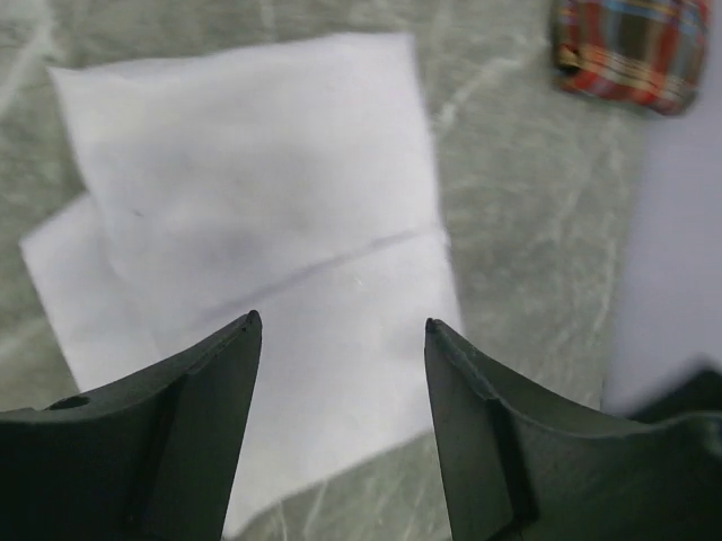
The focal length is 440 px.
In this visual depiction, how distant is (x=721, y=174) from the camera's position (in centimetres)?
55.8

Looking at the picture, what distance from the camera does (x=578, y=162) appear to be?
0.483 metres

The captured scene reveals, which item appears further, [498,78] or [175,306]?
[498,78]

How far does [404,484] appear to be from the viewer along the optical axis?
0.413 metres

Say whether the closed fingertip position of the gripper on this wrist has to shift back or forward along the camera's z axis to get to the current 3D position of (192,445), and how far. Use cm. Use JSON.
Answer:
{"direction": "back", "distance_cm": 5.8}

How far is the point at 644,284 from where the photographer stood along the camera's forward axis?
640 millimetres

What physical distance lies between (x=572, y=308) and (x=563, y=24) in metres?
0.316

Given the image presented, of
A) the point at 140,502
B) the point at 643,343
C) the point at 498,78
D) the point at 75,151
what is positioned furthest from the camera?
the point at 643,343

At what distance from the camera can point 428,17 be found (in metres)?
0.320

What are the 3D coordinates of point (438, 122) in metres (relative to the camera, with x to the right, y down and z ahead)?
(0.062, -0.119, 0.347)

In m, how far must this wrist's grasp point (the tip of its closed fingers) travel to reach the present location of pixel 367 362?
0.155

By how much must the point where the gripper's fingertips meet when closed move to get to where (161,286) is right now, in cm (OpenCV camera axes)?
(-9.3, -1.1, 7.1)

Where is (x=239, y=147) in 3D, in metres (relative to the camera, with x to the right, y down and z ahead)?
(-0.062, -0.066, 0.229)

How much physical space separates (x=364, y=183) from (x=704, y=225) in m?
0.545

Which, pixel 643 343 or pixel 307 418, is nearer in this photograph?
pixel 307 418

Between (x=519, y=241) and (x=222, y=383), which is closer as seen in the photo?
(x=222, y=383)

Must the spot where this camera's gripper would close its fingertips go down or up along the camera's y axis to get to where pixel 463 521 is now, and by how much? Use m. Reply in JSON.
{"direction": "down", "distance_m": 0.037}

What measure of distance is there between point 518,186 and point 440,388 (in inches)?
13.77

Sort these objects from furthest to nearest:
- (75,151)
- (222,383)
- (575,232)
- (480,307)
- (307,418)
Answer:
1. (575,232)
2. (480,307)
3. (307,418)
4. (75,151)
5. (222,383)

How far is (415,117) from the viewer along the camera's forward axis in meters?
0.293

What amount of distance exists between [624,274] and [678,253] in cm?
7.5

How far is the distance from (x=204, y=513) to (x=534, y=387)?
0.078m

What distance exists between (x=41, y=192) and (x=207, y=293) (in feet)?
0.292

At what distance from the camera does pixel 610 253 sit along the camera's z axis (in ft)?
1.890

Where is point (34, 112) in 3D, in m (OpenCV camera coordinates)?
(-0.148, -0.073, 0.198)

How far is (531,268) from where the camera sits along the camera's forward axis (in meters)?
0.470

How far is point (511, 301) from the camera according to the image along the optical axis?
1.503 ft
